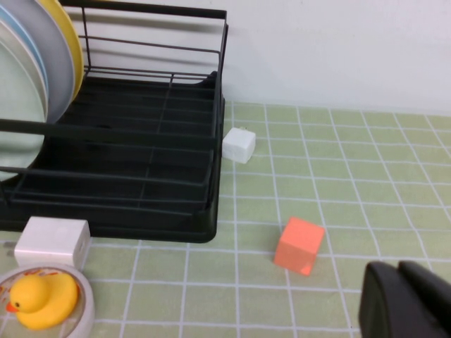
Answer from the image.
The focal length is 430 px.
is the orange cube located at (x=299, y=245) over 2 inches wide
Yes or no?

no

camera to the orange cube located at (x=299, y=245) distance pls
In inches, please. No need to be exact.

16 inches, roughly.

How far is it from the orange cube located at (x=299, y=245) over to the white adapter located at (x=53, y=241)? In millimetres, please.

Roughly 235 millimetres in a straight line.

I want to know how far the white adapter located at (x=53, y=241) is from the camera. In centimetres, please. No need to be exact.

It's 41 centimetres away.

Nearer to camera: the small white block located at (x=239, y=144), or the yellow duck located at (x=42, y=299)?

It's the yellow duck.

